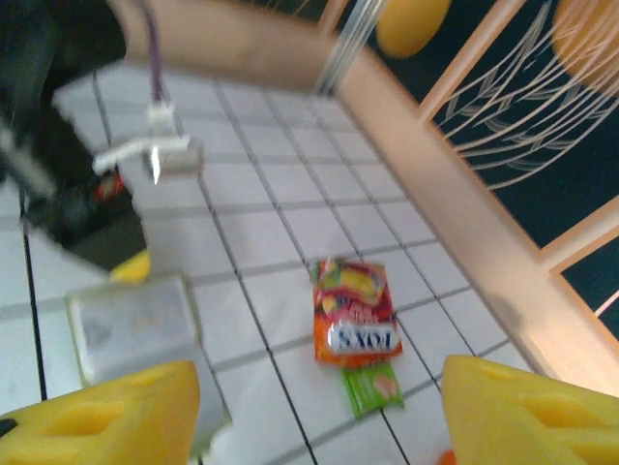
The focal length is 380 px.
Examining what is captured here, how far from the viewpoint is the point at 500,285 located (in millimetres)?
642

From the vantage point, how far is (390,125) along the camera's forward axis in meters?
0.798

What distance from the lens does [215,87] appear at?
0.683 m

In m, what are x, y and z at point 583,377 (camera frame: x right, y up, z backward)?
(0.403, -0.206, -0.555)

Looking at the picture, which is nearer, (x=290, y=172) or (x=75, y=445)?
(x=75, y=445)

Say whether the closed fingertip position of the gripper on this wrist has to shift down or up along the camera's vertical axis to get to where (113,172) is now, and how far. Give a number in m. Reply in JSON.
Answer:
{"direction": "up", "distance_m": 0.080}

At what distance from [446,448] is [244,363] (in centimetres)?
25.0

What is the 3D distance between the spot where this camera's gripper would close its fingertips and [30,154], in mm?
246

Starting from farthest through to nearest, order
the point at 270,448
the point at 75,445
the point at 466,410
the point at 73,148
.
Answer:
the point at 270,448
the point at 73,148
the point at 466,410
the point at 75,445

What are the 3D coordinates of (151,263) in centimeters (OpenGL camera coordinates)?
(-17.2, -2.9, -41.5)

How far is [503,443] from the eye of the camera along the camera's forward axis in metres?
0.064

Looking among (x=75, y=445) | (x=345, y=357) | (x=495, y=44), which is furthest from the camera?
(x=495, y=44)

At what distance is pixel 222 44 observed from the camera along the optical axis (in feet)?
2.386

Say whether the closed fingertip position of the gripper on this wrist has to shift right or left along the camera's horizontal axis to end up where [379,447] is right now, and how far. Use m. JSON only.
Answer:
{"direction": "right", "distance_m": 0.071}

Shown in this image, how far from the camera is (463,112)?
671 millimetres

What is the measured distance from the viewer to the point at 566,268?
563 millimetres

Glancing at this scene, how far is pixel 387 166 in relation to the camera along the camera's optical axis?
77.3 centimetres

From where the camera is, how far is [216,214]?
0.498 m

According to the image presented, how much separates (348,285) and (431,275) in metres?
0.216

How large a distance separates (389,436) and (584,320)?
1.170 feet

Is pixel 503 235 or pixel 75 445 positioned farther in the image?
pixel 503 235

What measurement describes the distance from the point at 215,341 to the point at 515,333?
0.492 m

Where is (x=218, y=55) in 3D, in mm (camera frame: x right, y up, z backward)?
(-178, 352, -740)

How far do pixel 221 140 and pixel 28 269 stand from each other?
32.5 centimetres

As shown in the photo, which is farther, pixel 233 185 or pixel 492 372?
pixel 233 185

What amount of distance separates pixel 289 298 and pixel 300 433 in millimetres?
151

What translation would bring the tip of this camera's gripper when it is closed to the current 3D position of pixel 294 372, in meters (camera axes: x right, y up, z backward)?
(-0.018, -0.110, -0.314)
